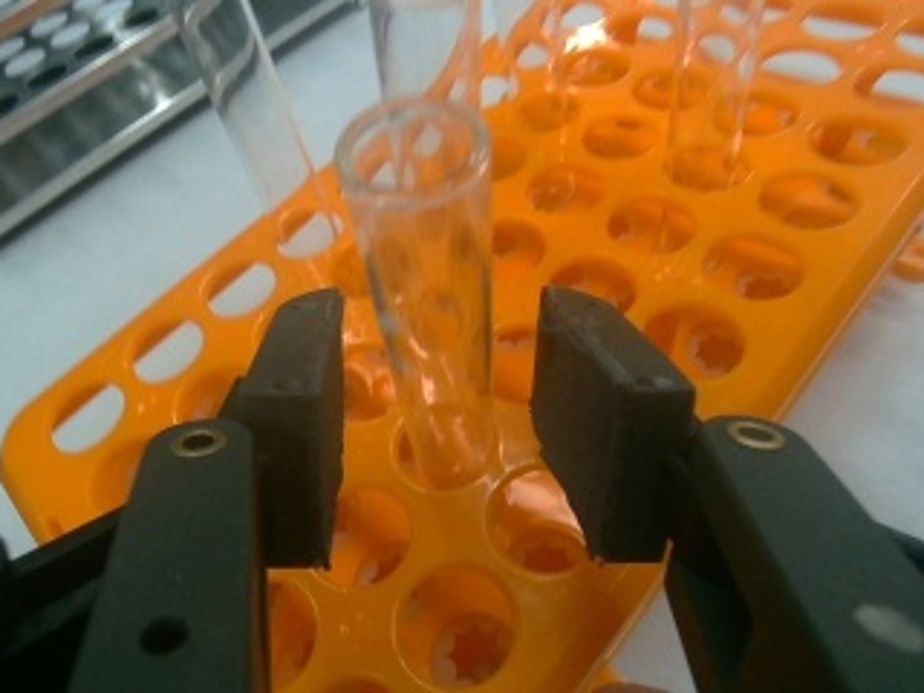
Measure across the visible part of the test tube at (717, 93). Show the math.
Physical size ≈ 1.6 cm
Edges: (674, 90), (749, 96)
Size in pixels = √((749 - 674)² + (96 - 90)²) = 75 px
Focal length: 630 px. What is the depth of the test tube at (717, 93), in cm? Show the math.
Depth = focal length · physical size / size in pixels = 630 · 1.6 / 75 = 13.4 cm
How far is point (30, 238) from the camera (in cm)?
26.4
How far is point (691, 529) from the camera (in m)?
0.071
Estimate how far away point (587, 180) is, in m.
0.150
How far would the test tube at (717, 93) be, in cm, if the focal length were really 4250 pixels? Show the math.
Depth = focal length · physical size / size in pixels = 4250 · 1.6 / 75 = 90.7 cm
